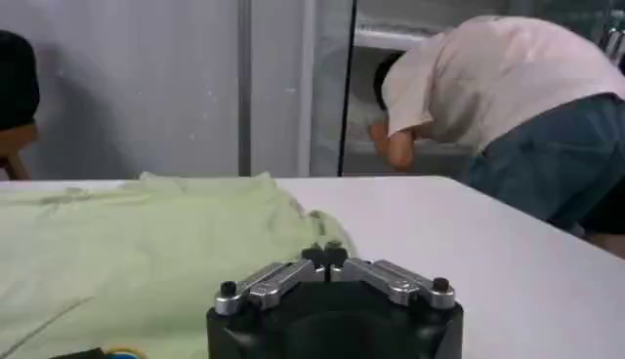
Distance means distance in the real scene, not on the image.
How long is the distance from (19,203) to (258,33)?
144.3 cm

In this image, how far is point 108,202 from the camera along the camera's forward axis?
1.217ft

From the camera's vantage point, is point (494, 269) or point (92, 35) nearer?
point (494, 269)

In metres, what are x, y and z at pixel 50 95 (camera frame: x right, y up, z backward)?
(-1.207, 0.411, -1.450)

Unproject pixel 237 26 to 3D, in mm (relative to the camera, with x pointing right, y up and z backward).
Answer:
(-380, 768, -1554)

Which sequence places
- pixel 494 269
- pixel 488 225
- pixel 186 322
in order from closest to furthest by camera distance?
pixel 186 322 → pixel 494 269 → pixel 488 225

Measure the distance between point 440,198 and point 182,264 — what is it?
358mm

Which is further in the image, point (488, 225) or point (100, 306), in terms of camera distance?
point (488, 225)

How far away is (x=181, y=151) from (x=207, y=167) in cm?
15.1

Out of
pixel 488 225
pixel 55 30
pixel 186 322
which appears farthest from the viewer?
pixel 55 30

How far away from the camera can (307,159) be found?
1.586 metres

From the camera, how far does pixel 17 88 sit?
3.502 ft

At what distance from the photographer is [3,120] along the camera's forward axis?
101.6cm

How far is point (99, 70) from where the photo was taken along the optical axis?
146.6 cm

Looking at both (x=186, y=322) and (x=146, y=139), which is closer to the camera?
(x=186, y=322)

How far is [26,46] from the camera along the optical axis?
1118 millimetres

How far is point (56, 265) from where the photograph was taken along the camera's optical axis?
0.250 metres

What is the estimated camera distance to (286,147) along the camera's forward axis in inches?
69.77

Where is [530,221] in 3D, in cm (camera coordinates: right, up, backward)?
(27.4, -4.6, -41.0)

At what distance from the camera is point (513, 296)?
0.256 m

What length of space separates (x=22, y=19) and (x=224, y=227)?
1695 mm

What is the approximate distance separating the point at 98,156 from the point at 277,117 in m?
0.905

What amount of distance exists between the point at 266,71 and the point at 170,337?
1.595 meters
